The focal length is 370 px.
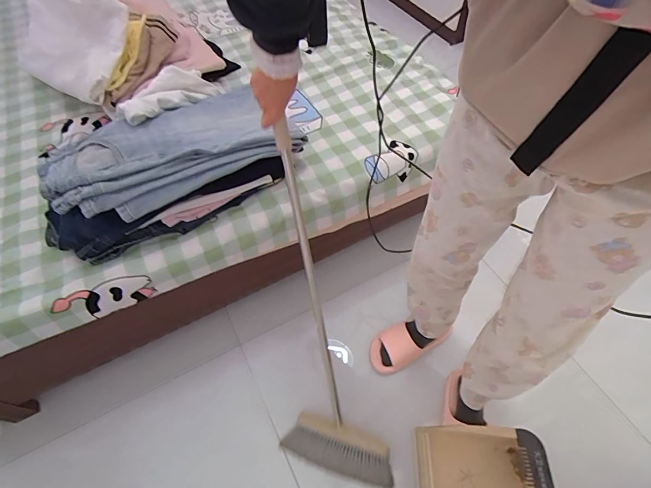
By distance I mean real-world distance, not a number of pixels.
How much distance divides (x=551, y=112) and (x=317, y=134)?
2.243ft

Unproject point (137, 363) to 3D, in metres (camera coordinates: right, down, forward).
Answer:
(-0.512, 0.324, 1.011)

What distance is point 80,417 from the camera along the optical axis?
3.162 ft

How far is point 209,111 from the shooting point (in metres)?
0.943

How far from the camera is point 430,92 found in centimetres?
108.6

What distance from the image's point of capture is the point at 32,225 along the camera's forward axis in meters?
0.836

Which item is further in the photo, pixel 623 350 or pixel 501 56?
pixel 623 350

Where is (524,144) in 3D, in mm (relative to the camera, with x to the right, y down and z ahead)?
(232, -117, 432)

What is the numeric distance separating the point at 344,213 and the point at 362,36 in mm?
736

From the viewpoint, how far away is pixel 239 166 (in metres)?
0.796

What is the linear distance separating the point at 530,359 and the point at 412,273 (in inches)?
11.00

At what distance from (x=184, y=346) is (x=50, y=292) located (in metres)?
0.406

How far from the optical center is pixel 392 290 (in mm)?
1601

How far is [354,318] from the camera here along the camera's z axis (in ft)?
5.203

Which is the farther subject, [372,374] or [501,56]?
[372,374]

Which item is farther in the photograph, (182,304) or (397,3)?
(397,3)

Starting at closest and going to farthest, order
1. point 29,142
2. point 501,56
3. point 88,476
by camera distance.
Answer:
point 501,56 < point 88,476 < point 29,142

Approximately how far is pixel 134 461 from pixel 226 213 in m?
0.678

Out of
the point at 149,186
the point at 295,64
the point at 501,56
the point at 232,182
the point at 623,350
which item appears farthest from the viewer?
the point at 623,350

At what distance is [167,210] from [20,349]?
1.323 feet

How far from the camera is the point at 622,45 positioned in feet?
1.031

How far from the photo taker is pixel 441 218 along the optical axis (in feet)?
2.051

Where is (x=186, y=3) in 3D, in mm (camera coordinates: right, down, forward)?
(-589, -1021, 1564)
